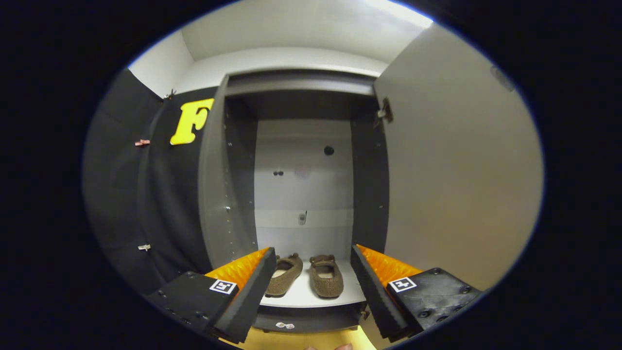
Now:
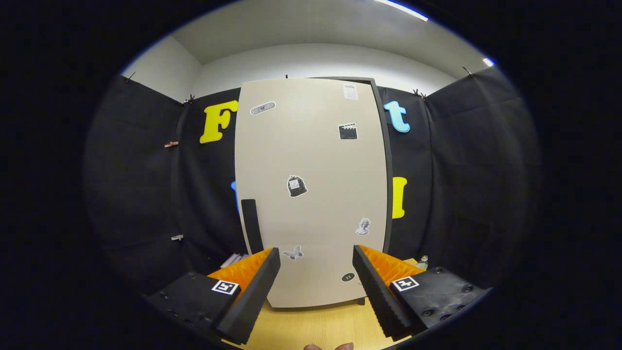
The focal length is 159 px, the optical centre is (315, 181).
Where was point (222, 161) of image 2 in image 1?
[190, 166]
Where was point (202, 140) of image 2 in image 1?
[173, 141]
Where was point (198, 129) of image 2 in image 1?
[170, 128]
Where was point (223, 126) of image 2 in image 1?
[198, 127]
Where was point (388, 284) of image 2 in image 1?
on the gripper
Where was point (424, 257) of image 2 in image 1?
hidden
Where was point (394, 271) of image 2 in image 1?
on the gripper
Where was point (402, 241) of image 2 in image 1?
hidden
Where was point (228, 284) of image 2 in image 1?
on the gripper
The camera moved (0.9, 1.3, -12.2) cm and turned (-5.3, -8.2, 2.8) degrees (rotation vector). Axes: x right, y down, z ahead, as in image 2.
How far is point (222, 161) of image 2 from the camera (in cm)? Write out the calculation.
Match in image 1: (190, 166)
Lens distortion: too large to triangulate
Estimated depth ≈ 79.4 cm
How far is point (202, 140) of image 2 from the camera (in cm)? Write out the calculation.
Match in image 1: (173, 141)
Lens distortion: too large to triangulate
Estimated depth ≈ 77.7 cm
